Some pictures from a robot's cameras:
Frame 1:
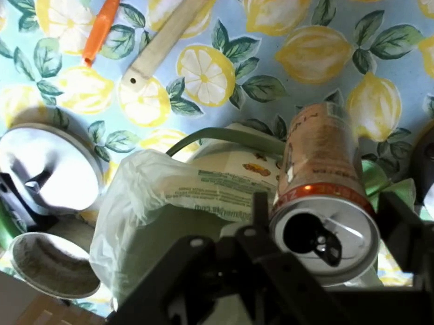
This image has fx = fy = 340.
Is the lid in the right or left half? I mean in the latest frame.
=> Left.
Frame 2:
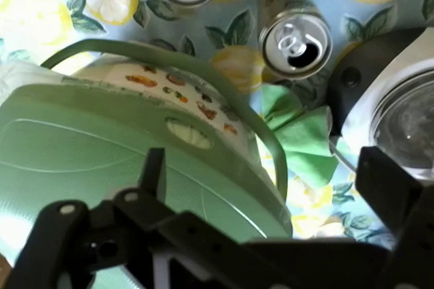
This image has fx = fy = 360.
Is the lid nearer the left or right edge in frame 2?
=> Right.
